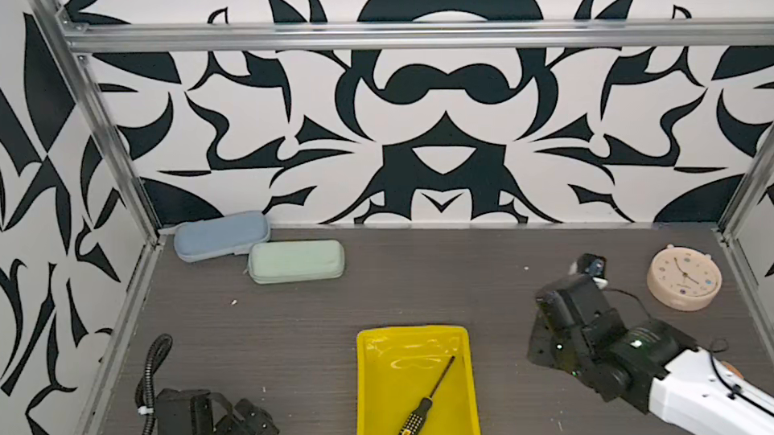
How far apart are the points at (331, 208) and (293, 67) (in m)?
0.314
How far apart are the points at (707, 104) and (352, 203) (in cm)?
68.3
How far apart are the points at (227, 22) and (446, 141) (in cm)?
42.1
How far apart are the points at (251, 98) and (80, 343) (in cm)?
51.0
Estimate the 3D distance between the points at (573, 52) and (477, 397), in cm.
58.0
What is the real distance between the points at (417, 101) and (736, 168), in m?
0.631
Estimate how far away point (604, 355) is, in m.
0.588
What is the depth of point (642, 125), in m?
1.105
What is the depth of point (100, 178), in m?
1.103
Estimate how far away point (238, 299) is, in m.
1.124
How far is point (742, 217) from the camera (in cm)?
122.3
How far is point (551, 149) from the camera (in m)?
1.142
